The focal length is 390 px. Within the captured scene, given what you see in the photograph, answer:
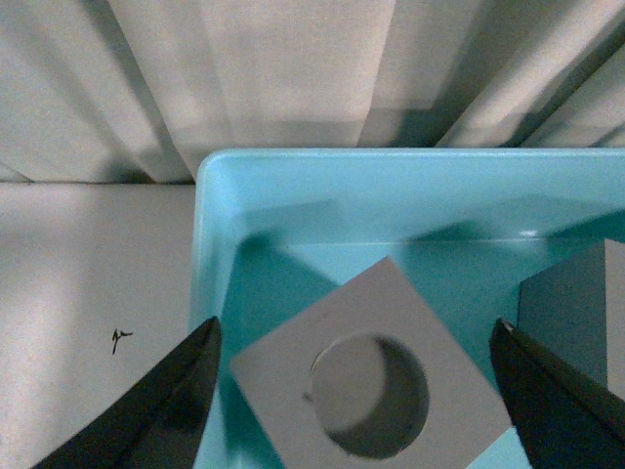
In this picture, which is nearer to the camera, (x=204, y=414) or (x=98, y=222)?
(x=204, y=414)

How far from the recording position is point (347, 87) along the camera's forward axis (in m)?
0.18

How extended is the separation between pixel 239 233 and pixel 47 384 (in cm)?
14.9

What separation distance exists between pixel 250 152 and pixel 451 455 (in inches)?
6.27

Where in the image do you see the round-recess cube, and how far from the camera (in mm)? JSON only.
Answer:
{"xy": [392, 303], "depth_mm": 182}

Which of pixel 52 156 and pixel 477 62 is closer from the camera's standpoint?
pixel 477 62

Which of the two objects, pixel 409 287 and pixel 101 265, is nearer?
pixel 409 287

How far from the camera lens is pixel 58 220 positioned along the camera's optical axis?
0.28 m

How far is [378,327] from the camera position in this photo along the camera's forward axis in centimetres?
17.7

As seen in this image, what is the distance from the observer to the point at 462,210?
250 mm

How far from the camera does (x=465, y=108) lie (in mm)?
219

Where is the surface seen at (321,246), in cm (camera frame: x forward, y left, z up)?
(28.2, -0.7, -0.5)

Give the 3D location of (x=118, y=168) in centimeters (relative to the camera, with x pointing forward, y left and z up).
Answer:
(27.2, 13.6, 5.0)

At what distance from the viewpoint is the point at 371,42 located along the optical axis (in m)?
0.16

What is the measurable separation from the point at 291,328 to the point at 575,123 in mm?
198

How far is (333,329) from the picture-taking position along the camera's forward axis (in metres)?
0.18

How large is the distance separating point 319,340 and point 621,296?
154 mm

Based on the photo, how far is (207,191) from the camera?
7.15 inches
